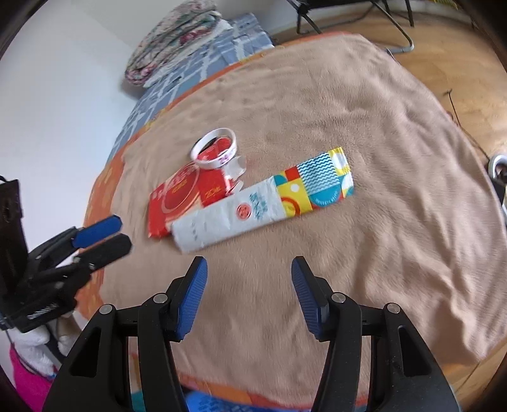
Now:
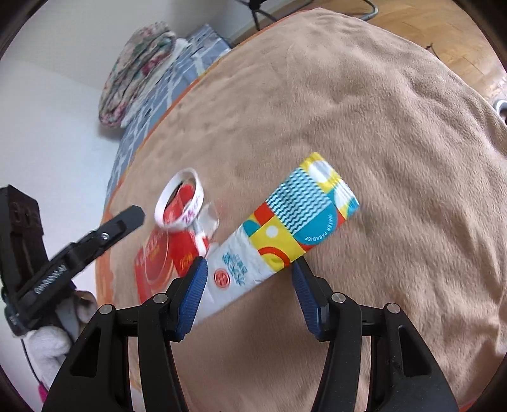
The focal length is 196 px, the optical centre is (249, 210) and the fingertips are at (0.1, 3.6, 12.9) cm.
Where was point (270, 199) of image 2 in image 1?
[300, 166]
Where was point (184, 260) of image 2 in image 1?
[210, 191]
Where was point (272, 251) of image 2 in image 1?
[291, 201]
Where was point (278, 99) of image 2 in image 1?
[309, 97]
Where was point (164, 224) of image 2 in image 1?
[199, 161]
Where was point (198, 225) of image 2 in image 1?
[226, 169]
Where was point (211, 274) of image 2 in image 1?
[235, 206]
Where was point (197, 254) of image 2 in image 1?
[225, 188]
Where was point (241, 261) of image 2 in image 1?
[264, 202]
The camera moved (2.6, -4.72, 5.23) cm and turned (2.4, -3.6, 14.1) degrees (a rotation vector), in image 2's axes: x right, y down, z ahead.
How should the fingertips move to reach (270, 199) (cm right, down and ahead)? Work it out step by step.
Match in image 1: (300, 166)
Lens distortion: too large to triangulate
Depth by eye ~ 11.2 cm
Right of the camera = (x - centre x) * depth / focal length = (270 - 249) * 11.2 / 196 = 1.2 cm
Down from the camera = (y - centre y) * depth / focal length = (199 - 210) * 11.2 / 196 = -0.6 cm
From the fingertips = (right, down, depth) - fingertips = (1.2, -0.6, 11.2) - (0.1, 3.6, 12.9) = (1.1, -4.2, -1.7) cm
Is that point where the fingertips would close? no
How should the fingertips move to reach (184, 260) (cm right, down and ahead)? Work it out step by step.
Match in image 1: (210, 191)
Lens distortion: too large to triangulate
Depth by eye ~ 16.3 cm
Right of the camera ~ -5.8 cm
Down from the camera ~ 4.4 cm
From the fingertips = (right, down, depth) - fingertips = (-5.8, 4.4, 16.3) - (0.1, 3.6, 12.9) = (-5.9, 0.8, 3.4) cm
Is that point where the fingertips would close? no
